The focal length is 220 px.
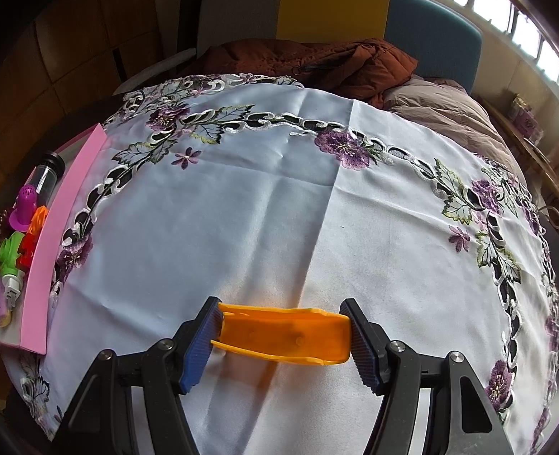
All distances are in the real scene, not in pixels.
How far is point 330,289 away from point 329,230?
0.043m

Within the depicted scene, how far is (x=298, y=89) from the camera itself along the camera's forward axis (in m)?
0.283

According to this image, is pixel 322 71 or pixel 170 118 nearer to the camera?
pixel 170 118

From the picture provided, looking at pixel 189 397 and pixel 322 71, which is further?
pixel 322 71

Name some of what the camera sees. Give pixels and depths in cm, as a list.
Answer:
- orange plastic clip (282, 338): 9.6 cm

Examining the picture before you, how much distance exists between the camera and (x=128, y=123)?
0.247m

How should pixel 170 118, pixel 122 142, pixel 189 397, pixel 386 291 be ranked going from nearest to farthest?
pixel 189 397
pixel 386 291
pixel 122 142
pixel 170 118

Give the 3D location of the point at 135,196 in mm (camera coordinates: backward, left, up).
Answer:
(-164, 127, 30)

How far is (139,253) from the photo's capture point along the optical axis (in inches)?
5.35

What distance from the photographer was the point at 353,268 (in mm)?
139

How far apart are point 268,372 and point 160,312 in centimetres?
7.5

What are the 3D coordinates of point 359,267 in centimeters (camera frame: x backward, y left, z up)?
(-14.0, -5.4, -2.6)

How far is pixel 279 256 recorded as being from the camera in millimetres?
141

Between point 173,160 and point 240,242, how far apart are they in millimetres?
112

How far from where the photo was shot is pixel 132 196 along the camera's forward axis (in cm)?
16.5

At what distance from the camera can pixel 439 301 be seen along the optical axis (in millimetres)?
126

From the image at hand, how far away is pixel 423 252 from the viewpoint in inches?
5.81

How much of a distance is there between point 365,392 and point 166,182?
21.6cm
